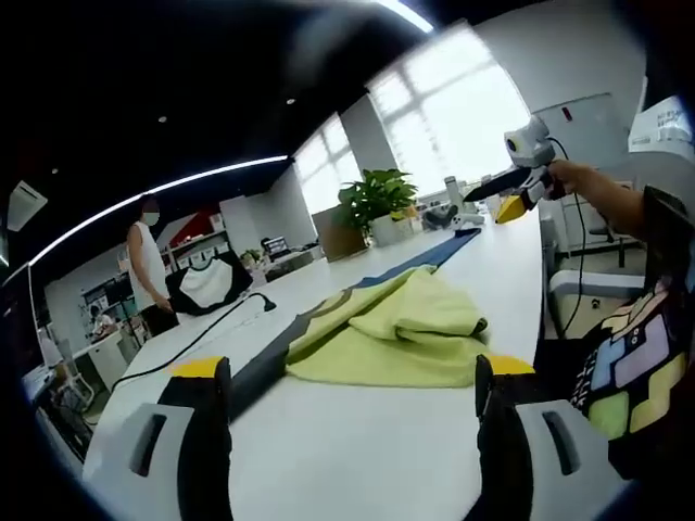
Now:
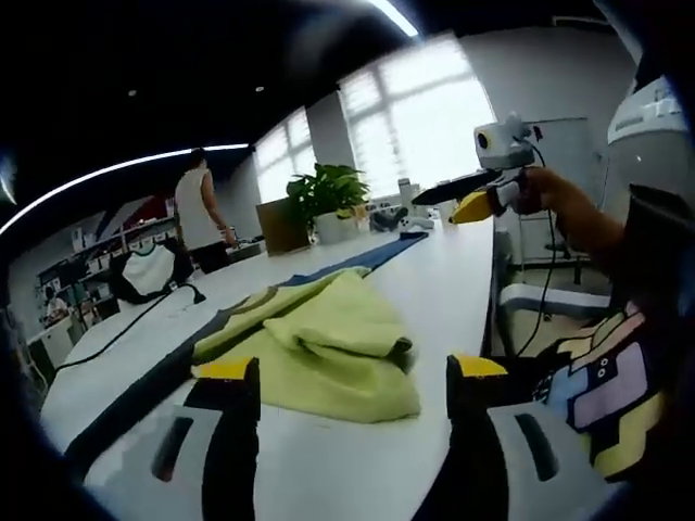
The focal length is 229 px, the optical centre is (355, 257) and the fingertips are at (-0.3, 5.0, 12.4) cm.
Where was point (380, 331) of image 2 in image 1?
[463, 315]
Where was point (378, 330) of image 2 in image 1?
[461, 314]
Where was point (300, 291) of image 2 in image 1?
[376, 291]
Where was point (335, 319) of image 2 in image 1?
[423, 309]
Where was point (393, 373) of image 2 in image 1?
[478, 347]
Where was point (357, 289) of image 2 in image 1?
[432, 284]
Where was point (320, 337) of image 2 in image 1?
[416, 324]
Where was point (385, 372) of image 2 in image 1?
[472, 346]
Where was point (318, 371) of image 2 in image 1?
[414, 353]
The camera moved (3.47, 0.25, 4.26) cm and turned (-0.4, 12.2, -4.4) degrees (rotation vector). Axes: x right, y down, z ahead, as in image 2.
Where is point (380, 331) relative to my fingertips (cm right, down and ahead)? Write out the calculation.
Same point in image 1: (463, 315)
Lens distortion: too large to triangulate
Depth ≈ 16.7 cm
Right of the camera ≈ 1.9 cm
Down from the camera ≈ 5.6 cm
Offset = (right, down, depth) − fingertips = (1.9, 5.6, 16.7) − (-0.3, 5.0, 12.4) = (2.2, 0.6, 4.3) cm
Between the fingers? no
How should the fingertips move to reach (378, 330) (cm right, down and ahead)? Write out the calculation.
Same point in image 1: (461, 314)
Lens distortion: too large to triangulate
Depth ≈ 16.9 cm
Right of the camera ≈ 1.8 cm
Down from the camera ≈ 5.6 cm
Offset = (right, down, depth) − fingertips = (1.8, 5.6, 16.9) − (-0.3, 5.0, 12.4) = (2.1, 0.6, 4.5) cm
Between the fingers? no
